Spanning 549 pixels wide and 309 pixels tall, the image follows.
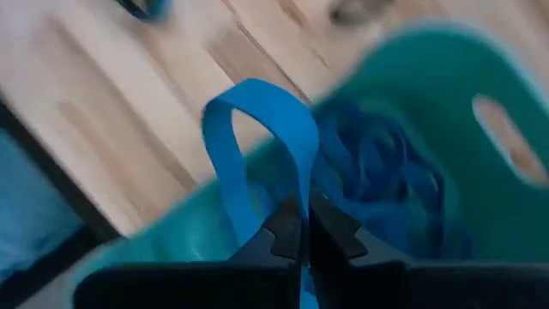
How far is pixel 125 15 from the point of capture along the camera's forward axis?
0.26 meters

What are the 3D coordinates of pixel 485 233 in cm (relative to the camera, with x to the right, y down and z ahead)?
(16.7, 6.4, 22.3)

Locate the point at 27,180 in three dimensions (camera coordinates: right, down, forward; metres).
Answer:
(-0.257, 0.027, 0.281)

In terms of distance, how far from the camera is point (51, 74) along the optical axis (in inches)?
10.43

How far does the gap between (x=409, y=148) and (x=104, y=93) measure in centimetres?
28.2

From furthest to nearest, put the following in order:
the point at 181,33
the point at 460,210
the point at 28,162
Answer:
the point at 28,162
the point at 181,33
the point at 460,210

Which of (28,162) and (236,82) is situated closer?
(236,82)

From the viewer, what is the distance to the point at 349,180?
0.776ft

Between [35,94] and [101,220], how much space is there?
0.450 feet

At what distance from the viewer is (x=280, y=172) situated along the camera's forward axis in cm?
25.1

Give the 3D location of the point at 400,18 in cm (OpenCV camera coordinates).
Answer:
(10.5, -11.8, 24.1)

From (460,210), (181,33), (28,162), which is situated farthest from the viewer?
(28,162)

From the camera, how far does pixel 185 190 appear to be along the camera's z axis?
0.27 m

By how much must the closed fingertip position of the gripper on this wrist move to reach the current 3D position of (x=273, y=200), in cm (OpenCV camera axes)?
(-1.6, 2.4, 14.6)

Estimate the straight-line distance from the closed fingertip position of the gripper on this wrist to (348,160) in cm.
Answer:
13.4

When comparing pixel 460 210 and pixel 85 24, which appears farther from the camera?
pixel 85 24

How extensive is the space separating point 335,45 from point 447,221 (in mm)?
179

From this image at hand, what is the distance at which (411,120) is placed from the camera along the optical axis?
0.735 feet

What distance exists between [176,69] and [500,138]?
29.9 cm

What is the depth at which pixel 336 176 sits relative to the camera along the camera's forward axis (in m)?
0.24

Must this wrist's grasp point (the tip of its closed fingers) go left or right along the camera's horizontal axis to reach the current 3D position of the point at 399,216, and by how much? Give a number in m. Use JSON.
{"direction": "right", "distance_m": 0.091}

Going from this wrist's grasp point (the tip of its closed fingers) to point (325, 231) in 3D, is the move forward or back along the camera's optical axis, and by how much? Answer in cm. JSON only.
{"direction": "back", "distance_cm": 3.6}

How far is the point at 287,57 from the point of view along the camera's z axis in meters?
0.25

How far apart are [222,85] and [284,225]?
207 millimetres

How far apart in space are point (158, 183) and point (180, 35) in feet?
0.46

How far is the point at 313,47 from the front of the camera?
248 mm

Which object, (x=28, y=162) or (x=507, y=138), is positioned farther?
(x=28, y=162)
